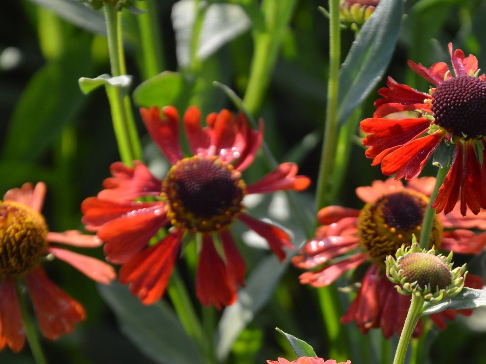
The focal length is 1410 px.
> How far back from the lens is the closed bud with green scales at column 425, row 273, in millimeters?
approx. 302 mm
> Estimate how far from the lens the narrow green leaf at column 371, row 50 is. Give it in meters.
approx. 0.368 m
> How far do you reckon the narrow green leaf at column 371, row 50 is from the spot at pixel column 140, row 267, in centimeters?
approx. 8.4 cm
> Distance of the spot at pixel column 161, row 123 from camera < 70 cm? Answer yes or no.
yes
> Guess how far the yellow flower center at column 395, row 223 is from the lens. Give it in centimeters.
approx. 36.9 cm
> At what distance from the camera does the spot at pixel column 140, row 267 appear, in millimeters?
approx. 376 mm
